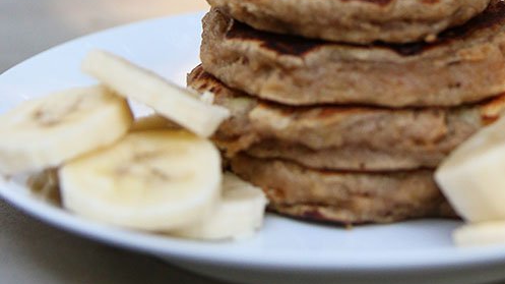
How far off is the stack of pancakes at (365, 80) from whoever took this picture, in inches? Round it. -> 17 inches
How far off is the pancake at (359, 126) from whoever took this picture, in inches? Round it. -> 17 inches
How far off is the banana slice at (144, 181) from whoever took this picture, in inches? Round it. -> 16 inches
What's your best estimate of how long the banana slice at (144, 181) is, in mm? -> 32 millimetres
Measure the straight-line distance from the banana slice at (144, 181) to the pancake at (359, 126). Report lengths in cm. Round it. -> 5 centimetres
